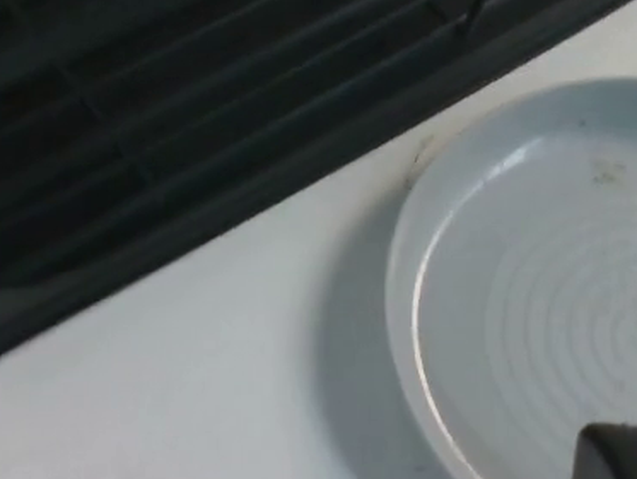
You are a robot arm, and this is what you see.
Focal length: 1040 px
**Question:** Camera-to-point at 403,24 range? Answer in a sentence.
**Answer:** The distance between the lens and the point at 403,24 is 42.4 cm.

**Question:** Say the depth of the point at 490,231. Answer in a sentence.
**Answer:** From the viewpoint of this photo, the point at 490,231 is 39.2 cm away.

**Question:** I'm wondering how far the point at 403,24 is from the point at 554,459. Answer in a sentence.
**Answer:** Taking depth into account, the point at 554,459 and the point at 403,24 are 18.3 cm apart.

**Question:** How far is the point at 407,5 from me, looking through this camera? Tell me briefly.
**Answer:** The point at 407,5 sits 42.4 cm from the camera.

**Question:** Guess how far the point at 554,459 is from the lens. Answer in a sentence.
**Answer:** By my estimate, the point at 554,459 is 34.5 cm from the camera.

